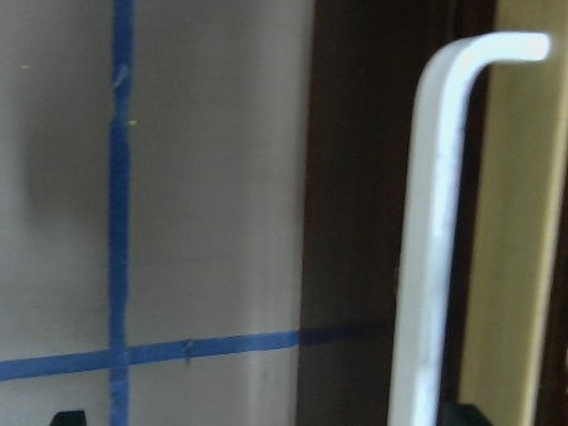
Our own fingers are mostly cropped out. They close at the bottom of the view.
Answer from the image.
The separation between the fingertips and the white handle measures 11 centimetres.
